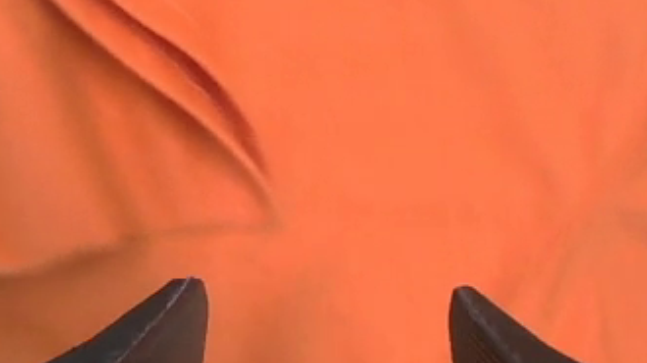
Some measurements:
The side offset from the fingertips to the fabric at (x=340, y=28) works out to 0.004 m right.
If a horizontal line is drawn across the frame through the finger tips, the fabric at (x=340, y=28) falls above it.
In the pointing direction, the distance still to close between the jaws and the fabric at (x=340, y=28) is 0.102 m.
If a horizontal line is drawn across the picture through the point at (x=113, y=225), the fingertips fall below it.
